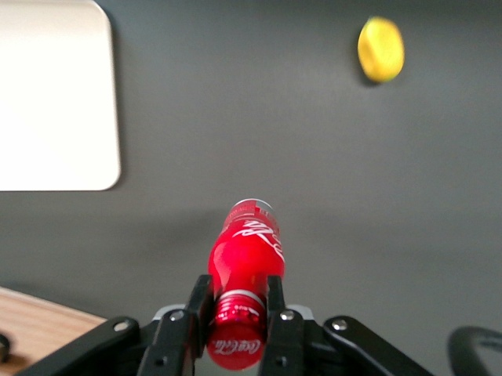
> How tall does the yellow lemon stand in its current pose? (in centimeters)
Approximately 4.5 cm
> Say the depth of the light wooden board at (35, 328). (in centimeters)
Approximately 41.7 cm
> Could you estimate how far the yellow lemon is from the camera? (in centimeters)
Approximately 40.6 cm
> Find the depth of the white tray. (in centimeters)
Approximately 44.0 cm
